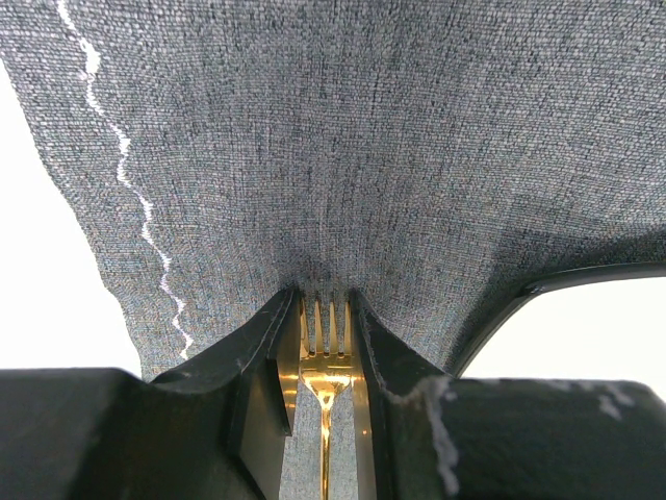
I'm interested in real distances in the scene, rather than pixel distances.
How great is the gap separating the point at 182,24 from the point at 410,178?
66 millimetres

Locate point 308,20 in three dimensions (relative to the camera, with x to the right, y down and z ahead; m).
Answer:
(-0.006, -0.049, 0.085)

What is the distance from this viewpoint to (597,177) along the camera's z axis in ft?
0.367

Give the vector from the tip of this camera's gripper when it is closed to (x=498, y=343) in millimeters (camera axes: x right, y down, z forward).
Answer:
(66, 18, 5)

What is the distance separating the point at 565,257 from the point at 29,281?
18.1 cm

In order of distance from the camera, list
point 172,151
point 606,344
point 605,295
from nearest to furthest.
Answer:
point 172,151
point 605,295
point 606,344

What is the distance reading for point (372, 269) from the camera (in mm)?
136

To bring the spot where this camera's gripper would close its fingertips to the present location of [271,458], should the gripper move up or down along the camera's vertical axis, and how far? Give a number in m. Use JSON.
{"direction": "down", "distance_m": 0.033}

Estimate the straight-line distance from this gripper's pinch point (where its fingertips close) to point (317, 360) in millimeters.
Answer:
27

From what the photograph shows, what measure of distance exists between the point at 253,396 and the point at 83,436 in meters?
0.044

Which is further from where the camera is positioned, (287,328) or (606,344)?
(606,344)

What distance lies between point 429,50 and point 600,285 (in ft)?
0.310

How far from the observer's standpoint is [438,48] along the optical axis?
0.293 ft

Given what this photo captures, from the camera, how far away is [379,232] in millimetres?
125

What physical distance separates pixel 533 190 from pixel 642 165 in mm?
29

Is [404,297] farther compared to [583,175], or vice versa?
[404,297]

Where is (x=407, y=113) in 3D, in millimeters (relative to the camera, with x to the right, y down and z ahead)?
(17, -34, 99)

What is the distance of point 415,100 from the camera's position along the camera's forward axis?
97 millimetres

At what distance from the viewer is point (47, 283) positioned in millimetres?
140

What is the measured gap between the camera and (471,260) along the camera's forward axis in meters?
0.133

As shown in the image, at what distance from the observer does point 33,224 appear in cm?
12.2

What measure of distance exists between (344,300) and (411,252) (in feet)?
0.102

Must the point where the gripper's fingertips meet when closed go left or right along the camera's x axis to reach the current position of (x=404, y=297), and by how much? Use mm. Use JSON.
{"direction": "right", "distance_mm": 28}

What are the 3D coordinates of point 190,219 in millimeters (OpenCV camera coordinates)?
(-44, -10, 121)

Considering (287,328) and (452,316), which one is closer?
(287,328)

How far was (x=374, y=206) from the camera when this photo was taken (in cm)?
11.9

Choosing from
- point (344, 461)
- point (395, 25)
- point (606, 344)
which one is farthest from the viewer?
point (344, 461)
